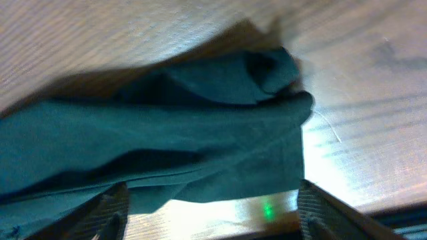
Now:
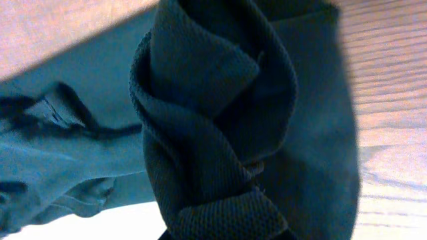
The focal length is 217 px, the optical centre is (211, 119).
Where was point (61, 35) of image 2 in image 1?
out of view
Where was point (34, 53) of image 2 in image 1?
out of view
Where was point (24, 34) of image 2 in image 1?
out of view
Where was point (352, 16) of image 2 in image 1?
out of view
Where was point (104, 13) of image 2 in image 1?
out of view
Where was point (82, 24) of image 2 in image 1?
out of view
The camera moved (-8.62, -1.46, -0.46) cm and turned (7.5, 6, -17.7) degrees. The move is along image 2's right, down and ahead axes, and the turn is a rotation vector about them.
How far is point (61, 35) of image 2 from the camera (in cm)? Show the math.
Same point in image 1: out of view, so can't triangulate
Depth by eye ≈ 17.9 cm
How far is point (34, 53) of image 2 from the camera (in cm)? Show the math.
Same point in image 1: out of view, so can't triangulate
Depth by eye ≈ 18.8 cm
